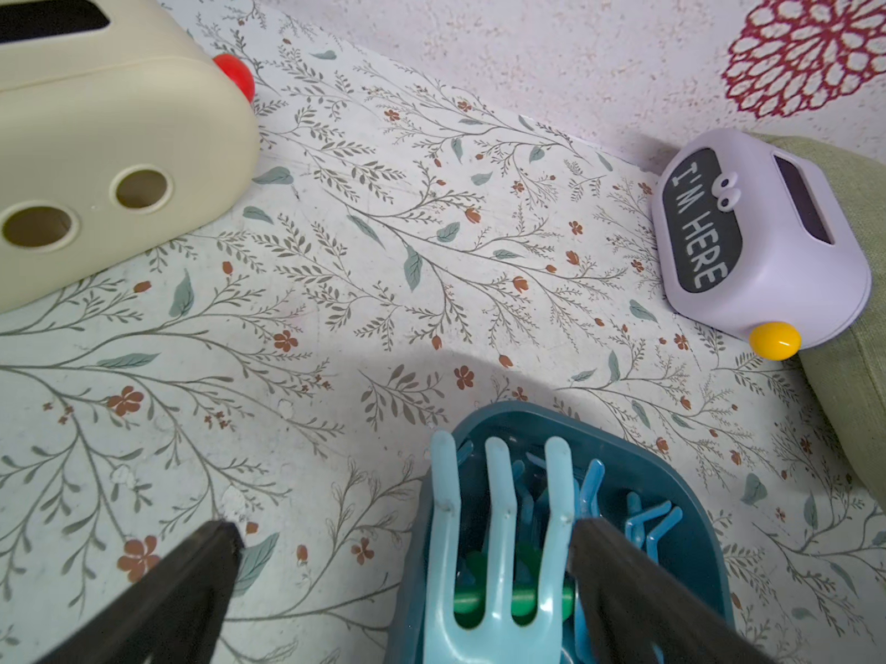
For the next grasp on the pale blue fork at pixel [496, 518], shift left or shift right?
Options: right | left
right
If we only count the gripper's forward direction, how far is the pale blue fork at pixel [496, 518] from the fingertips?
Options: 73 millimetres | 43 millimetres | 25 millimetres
43 millimetres
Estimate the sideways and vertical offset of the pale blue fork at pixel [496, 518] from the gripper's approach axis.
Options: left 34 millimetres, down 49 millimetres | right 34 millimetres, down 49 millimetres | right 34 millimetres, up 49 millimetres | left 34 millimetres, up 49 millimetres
right 34 millimetres, down 49 millimetres
